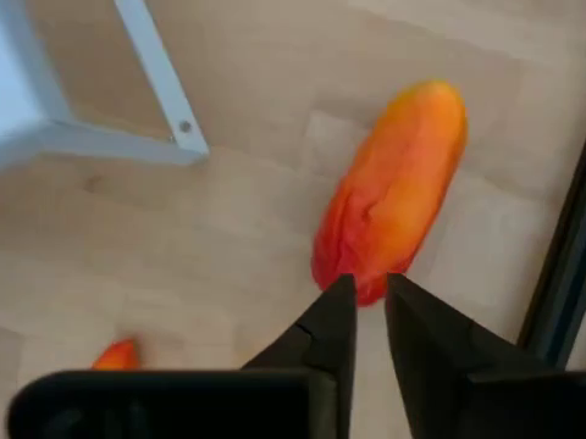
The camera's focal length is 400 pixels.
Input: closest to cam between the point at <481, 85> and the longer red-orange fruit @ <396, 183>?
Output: The longer red-orange fruit @ <396, 183> is the nearer one.
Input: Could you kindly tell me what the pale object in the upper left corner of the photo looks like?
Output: It looks like a pale grey-blue angled frame or bracket with a small round hole or fastener near its corner.
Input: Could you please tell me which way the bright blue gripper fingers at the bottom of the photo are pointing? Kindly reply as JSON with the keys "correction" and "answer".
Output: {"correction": "The gripper fingers are black, not bright blue.", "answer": "They point up towards the middle of the photo."}
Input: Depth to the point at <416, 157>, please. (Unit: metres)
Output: Close to 0.17 meters.
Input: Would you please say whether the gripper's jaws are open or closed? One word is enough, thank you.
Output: Open
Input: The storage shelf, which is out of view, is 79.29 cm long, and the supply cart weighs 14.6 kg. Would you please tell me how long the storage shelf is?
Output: The storage shelf is 79.29 cm long.
